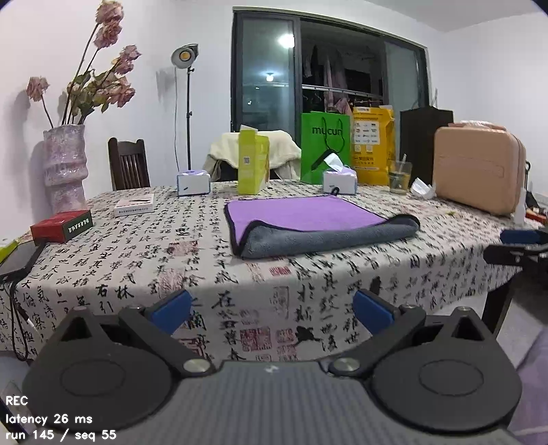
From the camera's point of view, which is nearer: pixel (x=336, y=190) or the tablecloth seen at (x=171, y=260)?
tablecloth seen at (x=171, y=260)
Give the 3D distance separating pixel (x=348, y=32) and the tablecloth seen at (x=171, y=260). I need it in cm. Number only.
308.3
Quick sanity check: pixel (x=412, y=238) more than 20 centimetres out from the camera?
yep
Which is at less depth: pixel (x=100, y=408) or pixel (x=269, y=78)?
pixel (x=100, y=408)
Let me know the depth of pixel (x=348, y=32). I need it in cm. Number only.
216.4
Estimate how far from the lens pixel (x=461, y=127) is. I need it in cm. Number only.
58.6
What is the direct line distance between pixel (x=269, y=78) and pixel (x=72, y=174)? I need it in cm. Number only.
219.9
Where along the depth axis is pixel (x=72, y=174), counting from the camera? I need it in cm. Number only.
48.8
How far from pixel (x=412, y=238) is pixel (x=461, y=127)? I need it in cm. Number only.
53.5
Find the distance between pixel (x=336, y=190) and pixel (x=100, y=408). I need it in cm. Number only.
70.0
